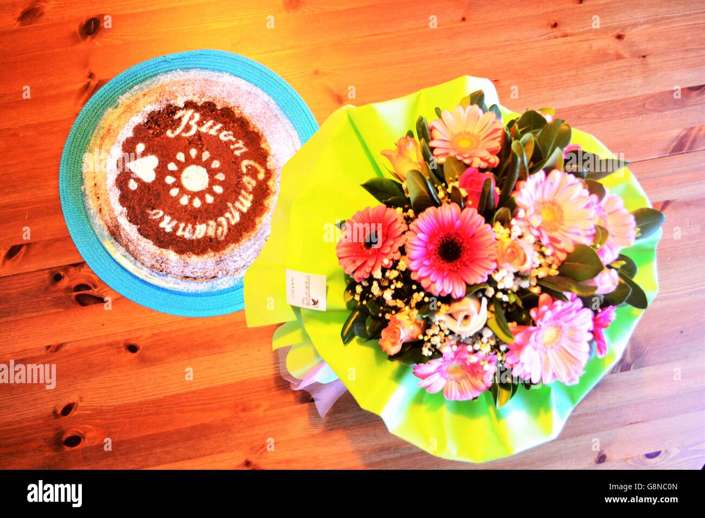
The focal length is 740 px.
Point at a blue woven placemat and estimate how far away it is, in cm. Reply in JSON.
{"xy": [75, 175], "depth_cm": 107.8}
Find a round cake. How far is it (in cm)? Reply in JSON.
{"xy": [186, 177], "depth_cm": 107.0}
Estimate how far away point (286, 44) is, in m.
1.104
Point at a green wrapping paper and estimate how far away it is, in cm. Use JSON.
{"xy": [363, 361], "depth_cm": 77.3}
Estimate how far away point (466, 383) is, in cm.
71.1
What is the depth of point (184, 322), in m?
1.063
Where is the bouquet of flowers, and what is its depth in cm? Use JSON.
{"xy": [455, 267], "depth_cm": 66.9}
